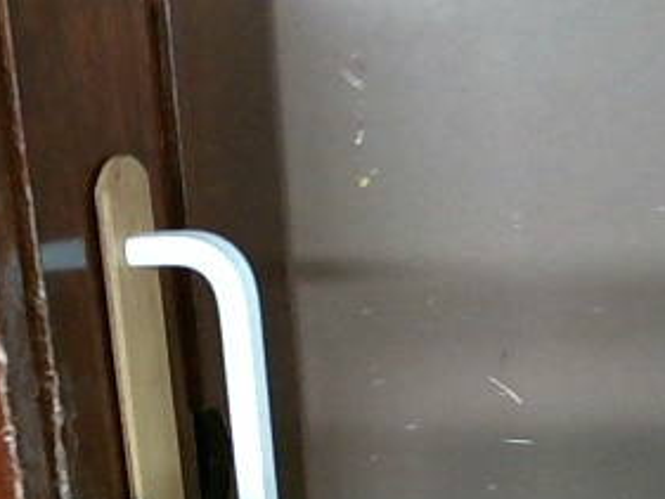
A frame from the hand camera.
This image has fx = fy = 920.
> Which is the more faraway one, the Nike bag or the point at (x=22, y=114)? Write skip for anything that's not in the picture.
skip
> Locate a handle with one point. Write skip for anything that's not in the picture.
(x=252, y=459)
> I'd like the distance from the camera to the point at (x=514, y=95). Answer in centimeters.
roughly 35.8 cm
